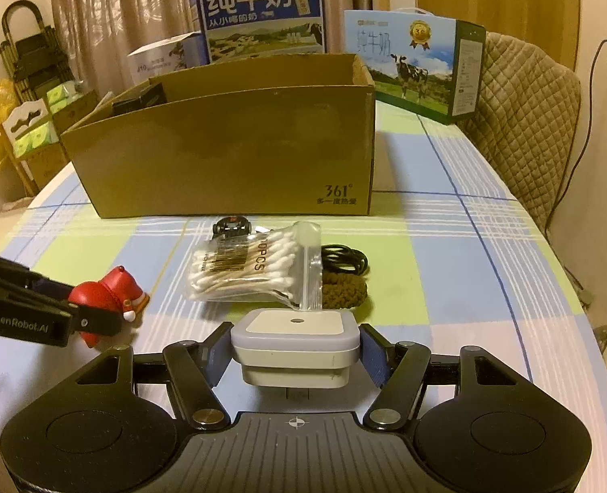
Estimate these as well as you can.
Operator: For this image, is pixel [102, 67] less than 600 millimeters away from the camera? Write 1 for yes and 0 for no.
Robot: 0
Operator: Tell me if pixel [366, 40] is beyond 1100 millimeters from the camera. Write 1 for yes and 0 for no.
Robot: 0
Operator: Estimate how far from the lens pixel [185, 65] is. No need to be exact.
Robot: Roughly 450 millimeters
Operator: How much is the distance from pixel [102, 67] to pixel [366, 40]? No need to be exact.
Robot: Roughly 1700 millimeters
